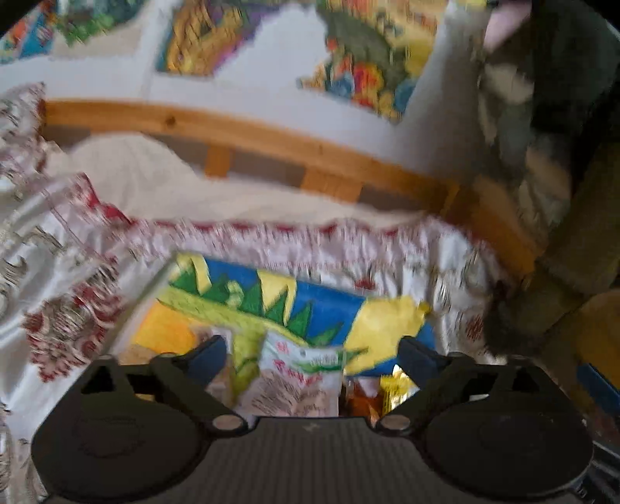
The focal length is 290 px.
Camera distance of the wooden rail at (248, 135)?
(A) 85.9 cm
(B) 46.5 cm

B

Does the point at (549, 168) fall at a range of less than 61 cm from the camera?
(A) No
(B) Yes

B

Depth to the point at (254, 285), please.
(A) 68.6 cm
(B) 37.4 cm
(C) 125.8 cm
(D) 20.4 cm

B

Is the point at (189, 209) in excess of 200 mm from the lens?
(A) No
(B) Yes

B

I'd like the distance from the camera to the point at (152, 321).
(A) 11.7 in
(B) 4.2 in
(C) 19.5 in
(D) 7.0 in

A

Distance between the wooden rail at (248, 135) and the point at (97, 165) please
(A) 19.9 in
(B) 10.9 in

B

